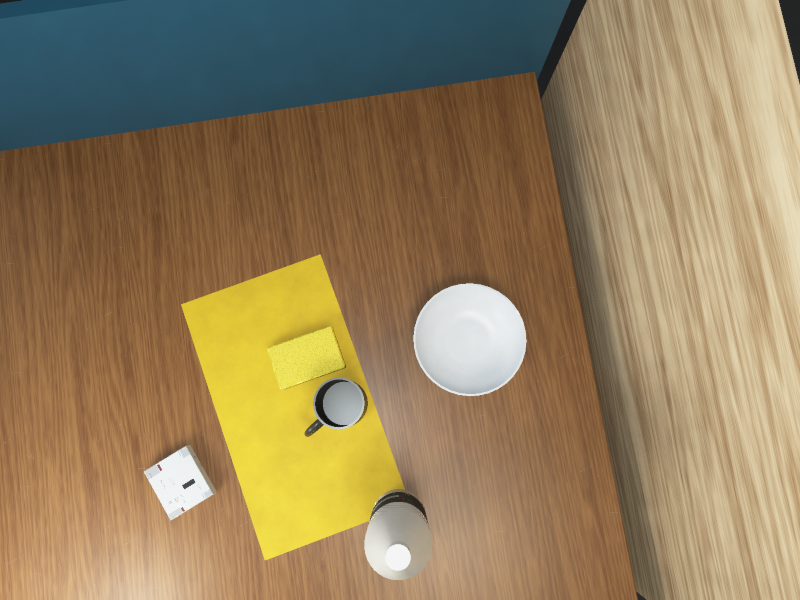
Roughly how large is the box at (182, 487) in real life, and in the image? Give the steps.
Actual span ≈ 8.7 cm
Endpoints: (166, 458), (193, 505)
Span in the image = √((193 - 166)² + (505 - 458)²) = 54 px
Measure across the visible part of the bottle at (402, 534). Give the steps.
Actual span ≈ 8.2 cm
Endpoints: (366, 534), (430, 534)
Span in the image = 430 - 366 = 64 px
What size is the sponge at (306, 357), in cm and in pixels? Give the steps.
Actual span ≈ 11.1 cm
Endpoints: (274, 369), (338, 346)
Span in the image = √((338 - 274)² + (369 - 346)²) = 68 px
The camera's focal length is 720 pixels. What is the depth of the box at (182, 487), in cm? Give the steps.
Distance from the camera = focal length × actual span / span in the image = 720 × 8.7 / 54 = 116.0 cm
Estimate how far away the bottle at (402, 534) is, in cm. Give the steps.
Distance from the camera = focal length × actual span / span in the image = 720 × 8.2 / 64 = 92.2 cm
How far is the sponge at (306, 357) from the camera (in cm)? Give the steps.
Distance from the camera = focal length × actual span / span in the image = 720 × 11.1 / 68 = 117.5 cm
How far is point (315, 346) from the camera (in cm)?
117.7
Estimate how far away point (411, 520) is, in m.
0.922
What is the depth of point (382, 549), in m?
0.886
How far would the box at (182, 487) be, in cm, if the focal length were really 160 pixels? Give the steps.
Distance from the camera = focal length × actual span / span in the image = 160 × 8.7 / 54 = 25.8 cm
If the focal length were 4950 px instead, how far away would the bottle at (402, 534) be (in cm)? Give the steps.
Distance from the camera = focal length × actual span / span in the image = 4950 × 8.2 / 64 = 634.2 cm
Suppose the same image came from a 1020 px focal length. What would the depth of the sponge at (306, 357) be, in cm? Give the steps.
Distance from the camera = focal length × actual span / span in the image = 1020 × 11.1 / 68 = 166.5 cm
